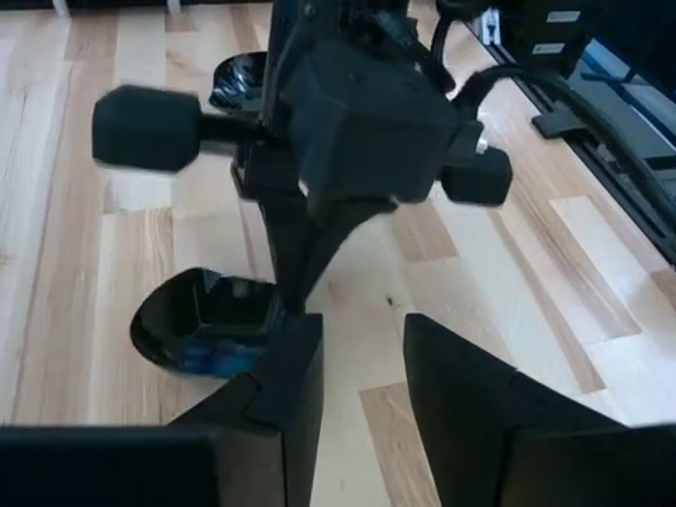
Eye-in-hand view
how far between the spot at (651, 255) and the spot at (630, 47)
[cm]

258.6

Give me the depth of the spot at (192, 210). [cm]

29.9

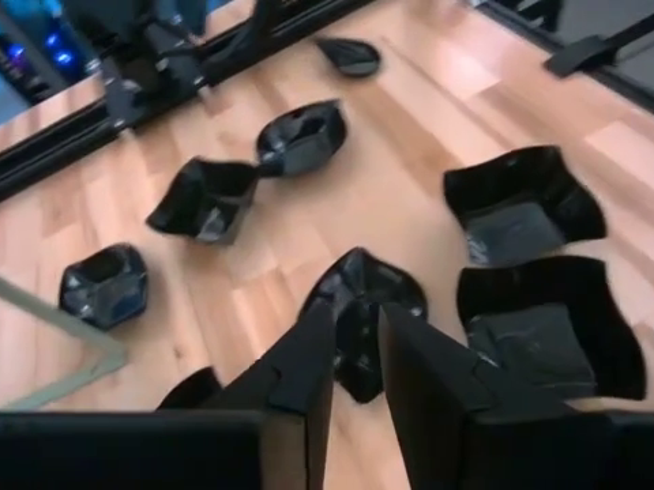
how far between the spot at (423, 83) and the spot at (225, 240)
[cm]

25.3

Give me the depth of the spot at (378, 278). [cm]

31.1

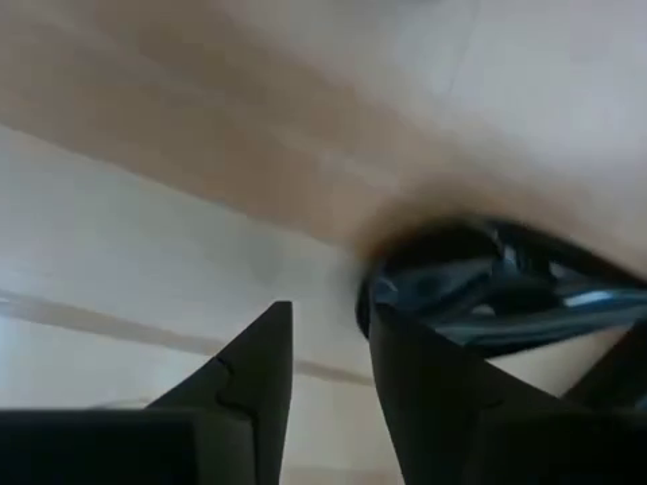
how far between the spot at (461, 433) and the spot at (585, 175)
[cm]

9.5

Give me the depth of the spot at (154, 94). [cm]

8.4

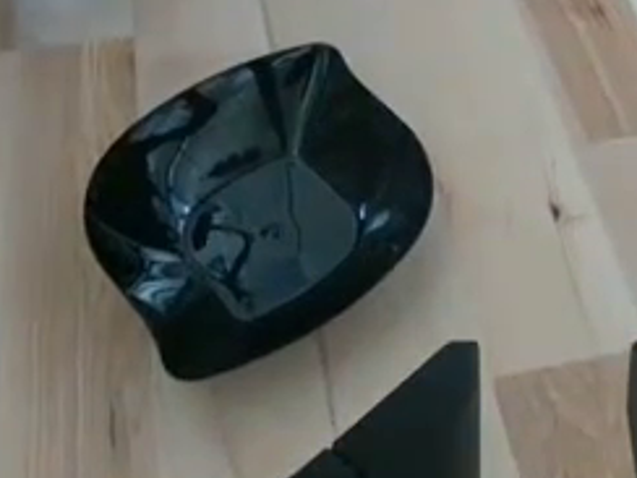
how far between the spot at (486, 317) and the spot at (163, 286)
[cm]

8.6

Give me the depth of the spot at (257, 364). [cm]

23.2

